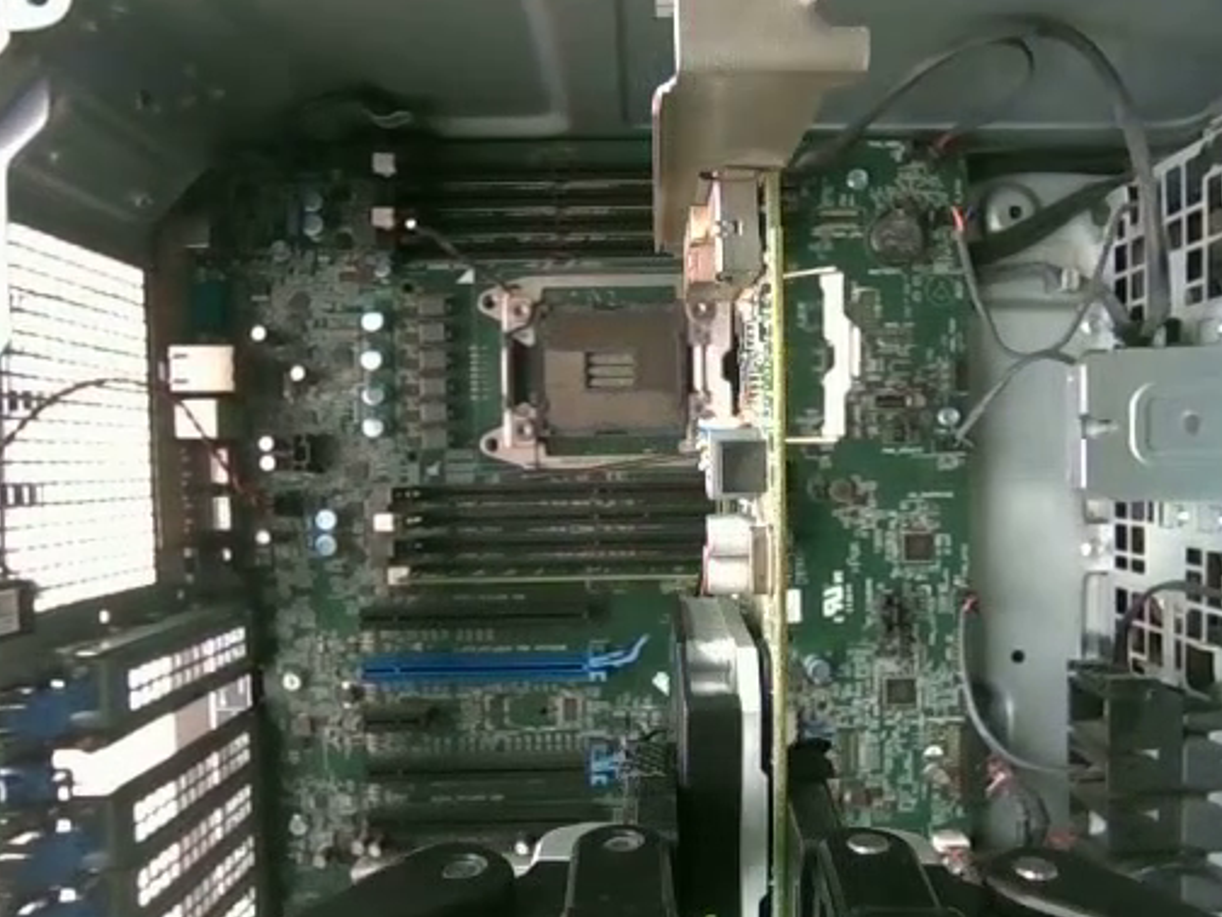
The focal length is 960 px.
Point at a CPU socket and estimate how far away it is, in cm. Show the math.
Pixel: (614, 367)
Edges: (604, 278), (608, 462)
Size in pixels = √((608 - 604)² + (462 - 278)²) = 184 px
Real size ≈ 7.3 cm
Depth = focal length · real size / size in pixels = 960 · 7.3 / 184 = 38.1 cm
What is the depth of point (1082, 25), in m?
0.284
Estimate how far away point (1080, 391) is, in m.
0.305
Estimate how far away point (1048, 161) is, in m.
0.395
